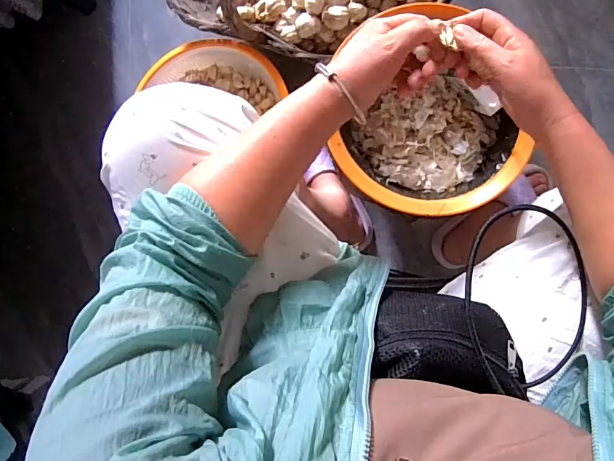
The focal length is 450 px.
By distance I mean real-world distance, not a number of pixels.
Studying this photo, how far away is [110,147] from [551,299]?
449mm

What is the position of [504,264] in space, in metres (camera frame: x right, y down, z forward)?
(0.208, 0.034, 0.441)

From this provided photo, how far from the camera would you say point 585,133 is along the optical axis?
311 millimetres

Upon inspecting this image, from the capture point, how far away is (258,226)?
37.2 cm

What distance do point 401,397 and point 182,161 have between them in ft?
0.870

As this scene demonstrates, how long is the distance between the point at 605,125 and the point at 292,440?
2.818 ft

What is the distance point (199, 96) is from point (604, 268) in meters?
0.404

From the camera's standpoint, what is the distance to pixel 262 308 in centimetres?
40.3

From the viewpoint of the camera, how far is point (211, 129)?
1.325ft

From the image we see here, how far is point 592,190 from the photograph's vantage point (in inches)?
12.41

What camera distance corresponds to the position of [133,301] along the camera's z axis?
0.273 metres

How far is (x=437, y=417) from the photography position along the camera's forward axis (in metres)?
0.249

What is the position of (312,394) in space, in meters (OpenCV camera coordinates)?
(0.001, 0.085, 0.224)

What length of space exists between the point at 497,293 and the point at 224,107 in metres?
0.336

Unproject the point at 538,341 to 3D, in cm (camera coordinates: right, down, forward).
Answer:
(22.8, 10.9, 39.0)

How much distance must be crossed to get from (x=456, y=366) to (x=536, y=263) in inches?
6.30

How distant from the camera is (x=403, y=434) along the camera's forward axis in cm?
23.1

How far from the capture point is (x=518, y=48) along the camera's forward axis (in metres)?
0.333
